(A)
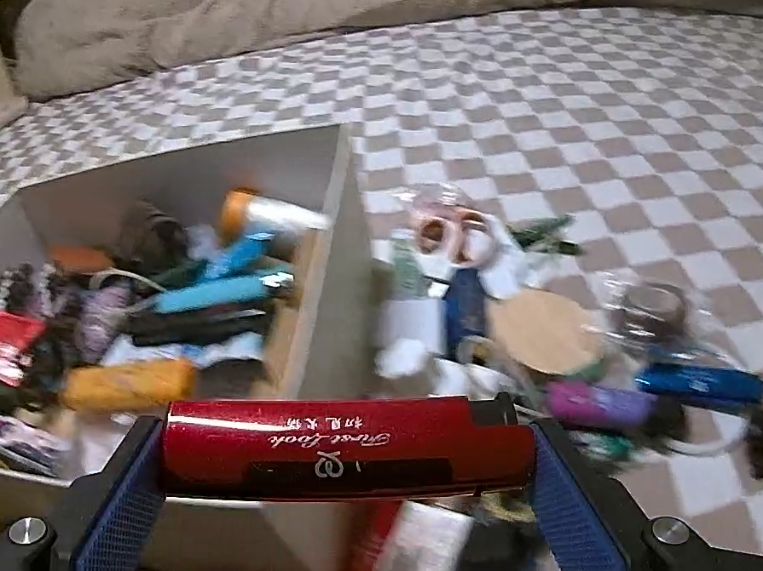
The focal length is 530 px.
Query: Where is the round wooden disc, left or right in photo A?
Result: right
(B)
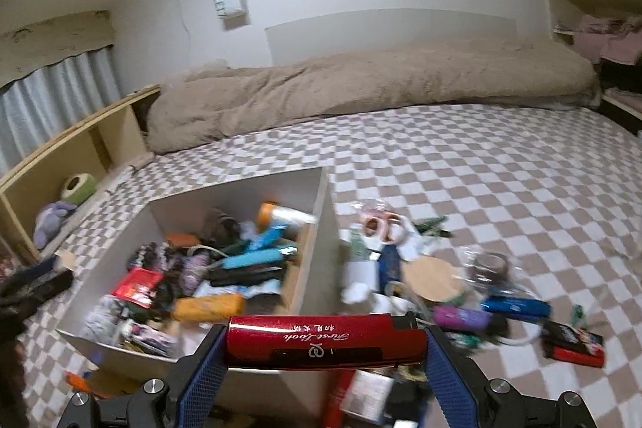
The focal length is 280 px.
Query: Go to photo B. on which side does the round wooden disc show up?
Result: right
